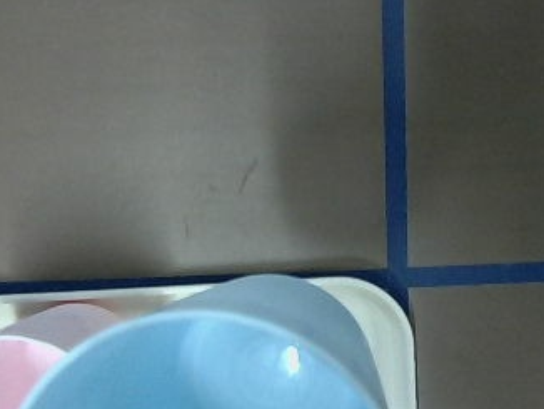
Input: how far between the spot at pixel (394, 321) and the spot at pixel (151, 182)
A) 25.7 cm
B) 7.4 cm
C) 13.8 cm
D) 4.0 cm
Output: C
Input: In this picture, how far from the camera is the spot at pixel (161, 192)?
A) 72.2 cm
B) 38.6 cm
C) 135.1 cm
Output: B
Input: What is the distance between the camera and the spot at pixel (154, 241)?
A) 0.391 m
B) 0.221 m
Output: A
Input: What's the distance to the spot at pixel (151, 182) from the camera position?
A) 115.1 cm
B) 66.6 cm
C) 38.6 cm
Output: C
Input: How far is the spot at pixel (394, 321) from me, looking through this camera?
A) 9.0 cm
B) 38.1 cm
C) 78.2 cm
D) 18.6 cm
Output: B
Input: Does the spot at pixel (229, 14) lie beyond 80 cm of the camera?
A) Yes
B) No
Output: B
